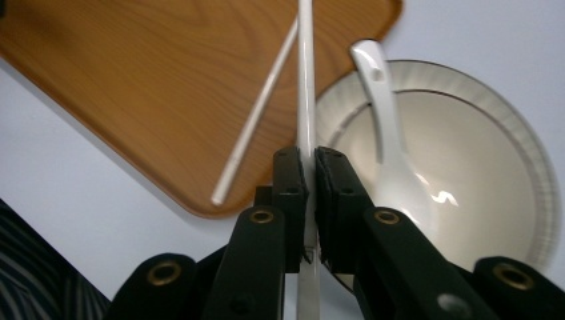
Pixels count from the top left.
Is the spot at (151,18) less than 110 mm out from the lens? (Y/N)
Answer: N.
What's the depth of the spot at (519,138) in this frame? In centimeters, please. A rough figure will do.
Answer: 21 cm.
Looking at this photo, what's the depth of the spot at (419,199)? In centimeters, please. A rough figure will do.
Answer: 19 cm.
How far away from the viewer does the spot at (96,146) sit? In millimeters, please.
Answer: 216 mm.
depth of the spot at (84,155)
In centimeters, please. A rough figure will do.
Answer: 21 cm.
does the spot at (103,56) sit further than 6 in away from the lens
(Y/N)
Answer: Y.
